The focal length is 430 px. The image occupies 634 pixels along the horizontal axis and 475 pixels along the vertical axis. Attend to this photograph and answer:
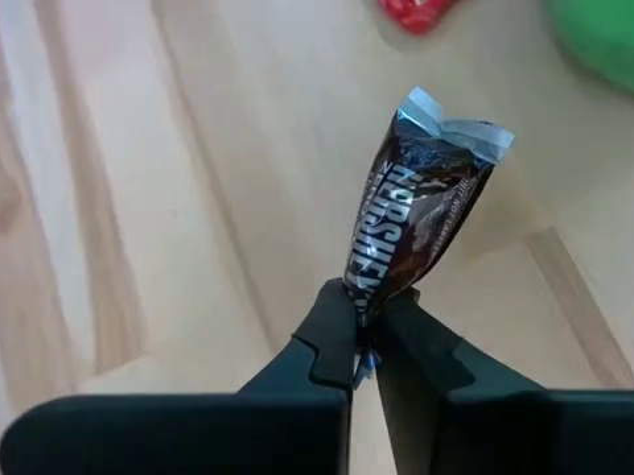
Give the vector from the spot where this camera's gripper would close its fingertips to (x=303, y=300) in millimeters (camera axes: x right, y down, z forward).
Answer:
(-20, 8, 71)

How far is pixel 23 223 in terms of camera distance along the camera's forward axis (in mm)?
233

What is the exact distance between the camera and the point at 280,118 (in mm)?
195

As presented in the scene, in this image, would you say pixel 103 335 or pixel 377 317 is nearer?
pixel 377 317

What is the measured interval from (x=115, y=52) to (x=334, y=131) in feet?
0.441

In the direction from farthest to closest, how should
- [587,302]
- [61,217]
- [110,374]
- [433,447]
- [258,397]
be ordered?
[61,217] > [110,374] > [587,302] > [433,447] > [258,397]

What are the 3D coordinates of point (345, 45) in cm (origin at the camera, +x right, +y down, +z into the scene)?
(1.3, -8.6, 19.1)

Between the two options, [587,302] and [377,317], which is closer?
[377,317]

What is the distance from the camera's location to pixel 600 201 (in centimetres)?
15.1

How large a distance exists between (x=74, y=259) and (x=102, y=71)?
10.0cm

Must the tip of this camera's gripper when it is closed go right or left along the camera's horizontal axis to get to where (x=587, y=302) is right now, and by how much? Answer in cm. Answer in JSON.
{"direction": "right", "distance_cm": 8.1}

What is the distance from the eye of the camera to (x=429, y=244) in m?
0.096

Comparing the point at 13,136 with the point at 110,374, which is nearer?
the point at 110,374

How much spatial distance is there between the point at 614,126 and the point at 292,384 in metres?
0.158

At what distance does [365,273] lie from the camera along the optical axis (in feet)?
0.312

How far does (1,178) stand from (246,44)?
156 mm

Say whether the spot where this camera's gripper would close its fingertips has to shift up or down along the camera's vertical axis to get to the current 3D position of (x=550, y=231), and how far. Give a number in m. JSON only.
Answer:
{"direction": "up", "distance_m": 0.020}

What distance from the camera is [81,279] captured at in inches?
8.50

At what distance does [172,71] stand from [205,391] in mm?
155

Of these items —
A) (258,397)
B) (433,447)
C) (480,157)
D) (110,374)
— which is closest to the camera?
(258,397)

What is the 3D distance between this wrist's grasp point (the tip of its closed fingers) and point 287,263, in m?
0.081

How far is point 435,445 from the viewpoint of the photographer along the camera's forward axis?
0.064 m

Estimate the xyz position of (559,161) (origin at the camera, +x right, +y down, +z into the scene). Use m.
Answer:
(0.091, -0.028, 0.157)

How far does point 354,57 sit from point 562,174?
9.9cm

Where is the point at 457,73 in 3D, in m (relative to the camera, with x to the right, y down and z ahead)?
(0.058, -0.068, 0.174)

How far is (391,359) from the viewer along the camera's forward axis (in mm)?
85

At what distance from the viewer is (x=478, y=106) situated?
0.555 feet
